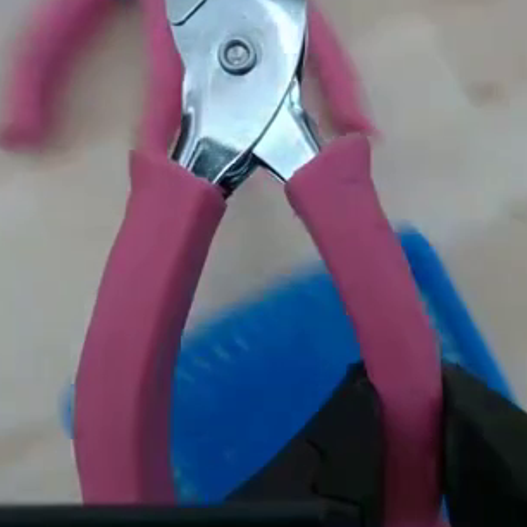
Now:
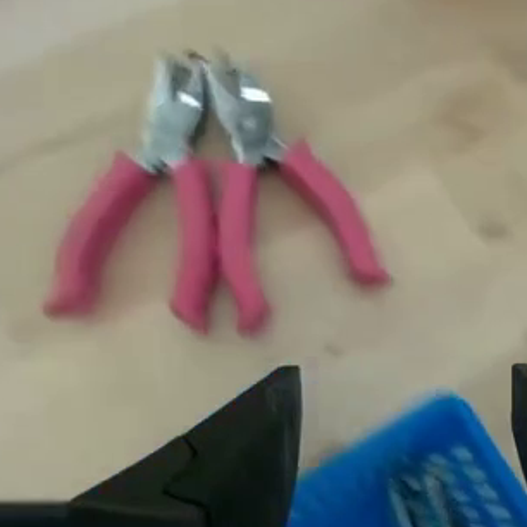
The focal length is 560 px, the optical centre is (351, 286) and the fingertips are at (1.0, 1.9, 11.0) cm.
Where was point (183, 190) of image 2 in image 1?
[150, 17]
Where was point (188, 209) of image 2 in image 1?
[159, 38]
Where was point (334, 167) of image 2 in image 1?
[324, 10]
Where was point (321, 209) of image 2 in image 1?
[309, 55]
